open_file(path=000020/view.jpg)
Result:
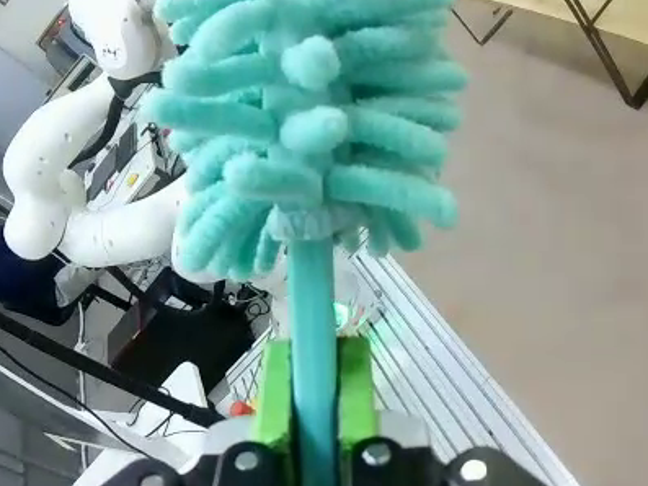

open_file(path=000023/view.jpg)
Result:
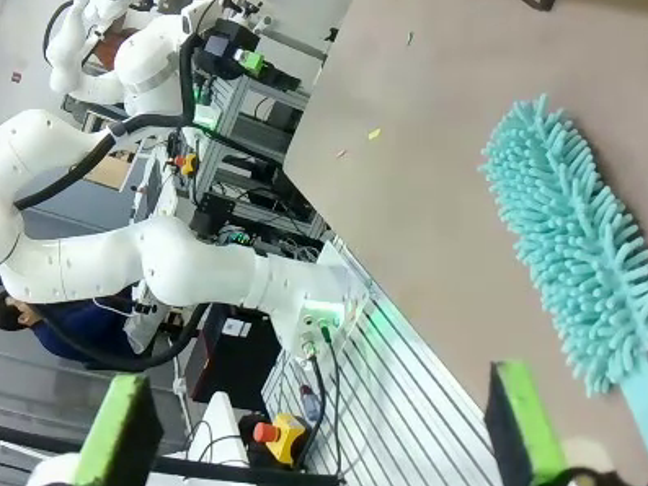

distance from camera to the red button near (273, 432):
109.7 centimeters
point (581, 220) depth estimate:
49.1 centimeters
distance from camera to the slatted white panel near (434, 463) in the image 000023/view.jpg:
79.4 centimeters
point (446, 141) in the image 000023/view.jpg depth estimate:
74.2 centimeters
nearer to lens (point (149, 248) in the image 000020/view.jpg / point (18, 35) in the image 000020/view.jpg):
point (149, 248) in the image 000020/view.jpg
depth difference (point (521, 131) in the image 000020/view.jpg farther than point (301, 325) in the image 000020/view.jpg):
76.9 centimeters
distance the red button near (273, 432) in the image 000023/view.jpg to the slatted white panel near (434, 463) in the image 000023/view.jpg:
39.8 centimeters
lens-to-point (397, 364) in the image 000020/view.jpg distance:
98.1 centimeters
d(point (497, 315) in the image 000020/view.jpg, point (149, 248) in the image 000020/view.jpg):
62.4 centimeters
